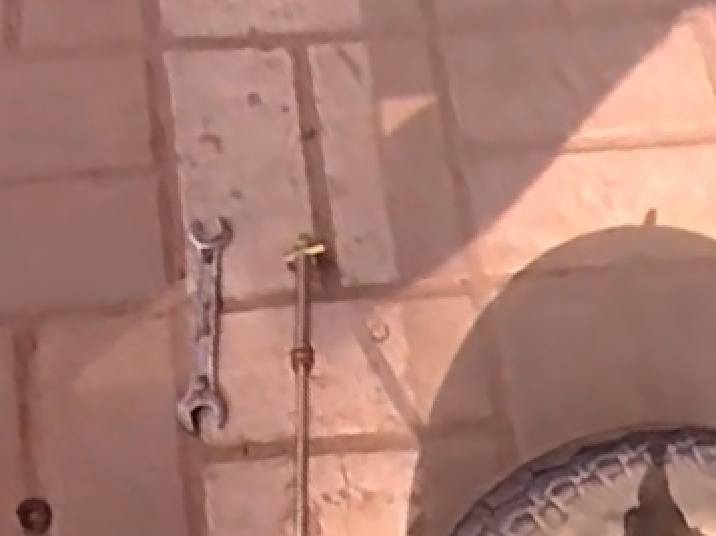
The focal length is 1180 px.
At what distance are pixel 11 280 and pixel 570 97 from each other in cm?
38.3

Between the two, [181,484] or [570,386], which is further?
[570,386]

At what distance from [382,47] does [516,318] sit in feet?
0.649

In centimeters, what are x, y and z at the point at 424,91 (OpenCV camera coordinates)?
(4.2, -11.5, 79.2)

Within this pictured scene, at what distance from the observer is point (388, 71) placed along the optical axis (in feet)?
2.581

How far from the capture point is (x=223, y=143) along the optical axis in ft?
2.476

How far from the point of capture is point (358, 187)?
0.767 metres

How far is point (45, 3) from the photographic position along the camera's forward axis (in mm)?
750

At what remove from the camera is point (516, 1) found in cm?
81.8

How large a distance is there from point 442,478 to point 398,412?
0.047m

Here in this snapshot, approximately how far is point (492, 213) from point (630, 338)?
0.385 feet

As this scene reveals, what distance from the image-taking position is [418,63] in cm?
79.3

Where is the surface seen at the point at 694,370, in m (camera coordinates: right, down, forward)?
(0.211, 0.066, 0.780)

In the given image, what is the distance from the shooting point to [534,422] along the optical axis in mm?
742

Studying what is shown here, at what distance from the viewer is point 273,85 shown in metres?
0.772

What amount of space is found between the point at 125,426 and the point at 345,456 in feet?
0.440

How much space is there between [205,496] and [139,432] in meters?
0.055

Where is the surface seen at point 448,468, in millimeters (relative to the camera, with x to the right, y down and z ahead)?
(53, 121, 717)

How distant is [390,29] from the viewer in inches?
31.19

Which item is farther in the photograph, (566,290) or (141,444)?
(566,290)
